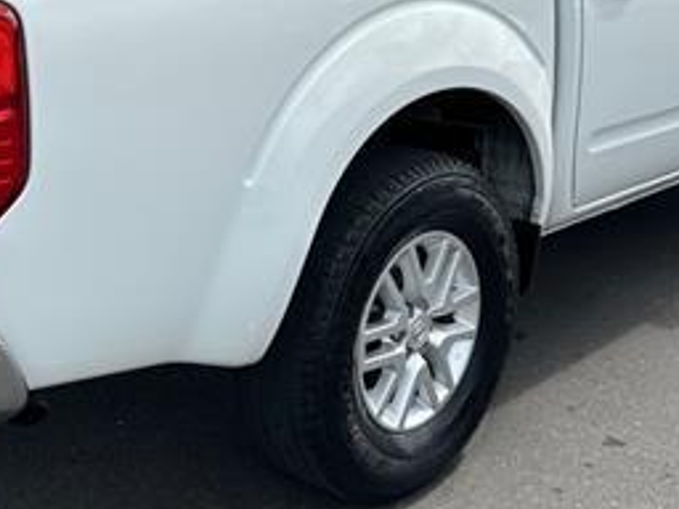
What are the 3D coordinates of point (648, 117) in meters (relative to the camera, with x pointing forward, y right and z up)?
(3.93, 0.95, 0.43)

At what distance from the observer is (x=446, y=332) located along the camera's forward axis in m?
3.27

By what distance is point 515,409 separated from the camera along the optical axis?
3801mm

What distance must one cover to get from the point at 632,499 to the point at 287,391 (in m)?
1.02

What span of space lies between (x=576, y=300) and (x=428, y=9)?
6.44 feet

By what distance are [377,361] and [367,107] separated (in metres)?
0.66

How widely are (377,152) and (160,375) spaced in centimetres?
136

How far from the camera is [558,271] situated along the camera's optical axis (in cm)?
498

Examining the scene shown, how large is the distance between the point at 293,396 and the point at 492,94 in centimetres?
94

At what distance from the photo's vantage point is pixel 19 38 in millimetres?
2129

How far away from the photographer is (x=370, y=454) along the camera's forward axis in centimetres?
305

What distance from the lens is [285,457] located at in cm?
297

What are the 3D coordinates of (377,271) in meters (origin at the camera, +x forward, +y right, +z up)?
(2.95, 0.09, -0.04)

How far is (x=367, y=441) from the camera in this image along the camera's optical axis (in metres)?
3.05

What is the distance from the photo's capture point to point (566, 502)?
3291 millimetres

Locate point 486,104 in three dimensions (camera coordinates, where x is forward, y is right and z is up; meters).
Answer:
(3.35, 0.39, 0.40)

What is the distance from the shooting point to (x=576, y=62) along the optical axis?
11.5 feet
